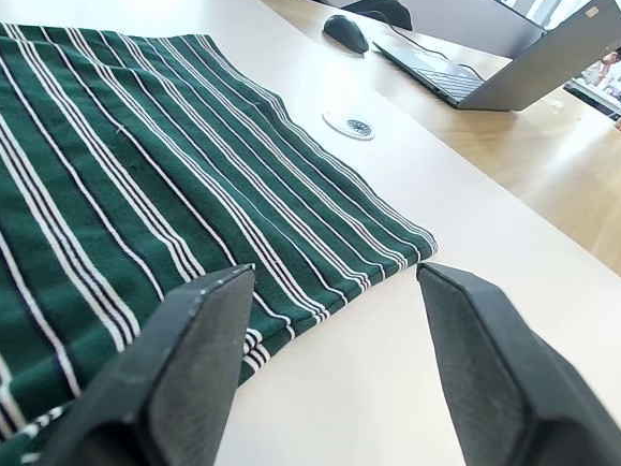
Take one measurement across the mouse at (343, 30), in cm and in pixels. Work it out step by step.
Physical size ≈ 8.6 cm
Edges: (327, 19), (368, 46)
Size in the image = √((368 − 327)² + (46 − 19)²) = 49 px
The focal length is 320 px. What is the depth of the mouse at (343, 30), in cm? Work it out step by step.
Distance from the camera = focal length × physical size ÷ size in the image = 320 × 8.6 ÷ 49 = 56.2 cm
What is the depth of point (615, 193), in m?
0.553
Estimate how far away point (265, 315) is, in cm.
15.0
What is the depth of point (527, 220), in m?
0.343
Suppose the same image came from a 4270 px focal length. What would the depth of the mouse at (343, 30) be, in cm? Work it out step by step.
Distance from the camera = focal length × physical size ÷ size in the image = 4270 × 8.6 ÷ 49 = 749.4 cm
